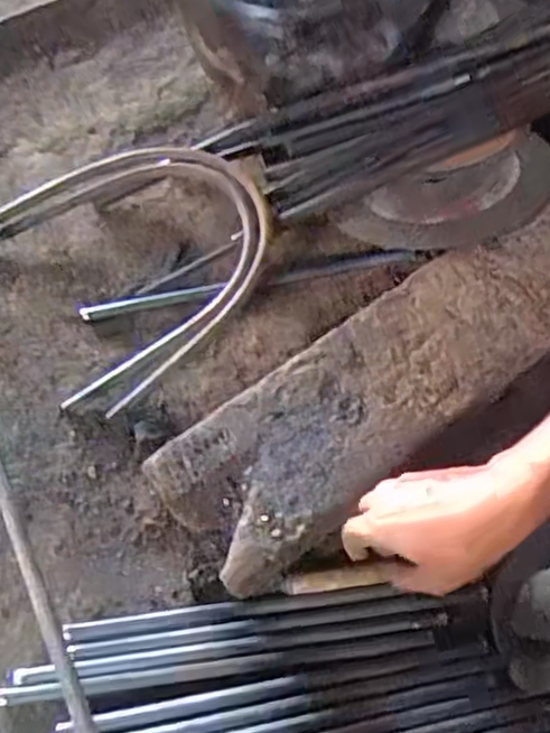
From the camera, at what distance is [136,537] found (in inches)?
22.13

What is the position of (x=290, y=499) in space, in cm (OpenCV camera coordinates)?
(1.1, 9.6, 51.7)

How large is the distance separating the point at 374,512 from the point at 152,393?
0.778 feet

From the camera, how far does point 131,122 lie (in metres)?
0.800

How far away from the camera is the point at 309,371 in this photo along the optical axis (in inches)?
22.28

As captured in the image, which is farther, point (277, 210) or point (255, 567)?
point (277, 210)

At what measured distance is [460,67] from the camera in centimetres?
72.7

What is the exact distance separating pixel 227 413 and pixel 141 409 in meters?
0.103

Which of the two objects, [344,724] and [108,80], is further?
[108,80]

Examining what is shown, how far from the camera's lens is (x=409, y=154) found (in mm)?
699

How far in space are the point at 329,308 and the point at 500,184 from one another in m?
0.190

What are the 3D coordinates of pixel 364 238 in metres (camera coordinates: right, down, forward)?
(0.082, -0.117, 0.663)

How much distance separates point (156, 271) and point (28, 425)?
185 mm

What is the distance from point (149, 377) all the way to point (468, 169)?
350mm

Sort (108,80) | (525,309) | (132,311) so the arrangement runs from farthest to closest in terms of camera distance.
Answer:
(108,80) > (132,311) > (525,309)

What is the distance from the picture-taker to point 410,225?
2.126 ft

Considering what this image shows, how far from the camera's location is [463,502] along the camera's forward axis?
0.452 meters

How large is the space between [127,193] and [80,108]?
0.498 ft

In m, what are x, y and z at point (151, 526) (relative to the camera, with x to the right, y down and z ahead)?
(-0.097, 0.126, 0.566)

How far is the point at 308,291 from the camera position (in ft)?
2.210

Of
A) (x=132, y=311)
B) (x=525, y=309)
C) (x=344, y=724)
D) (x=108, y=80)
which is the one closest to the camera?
(x=344, y=724)

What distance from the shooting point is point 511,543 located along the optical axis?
44.1 centimetres
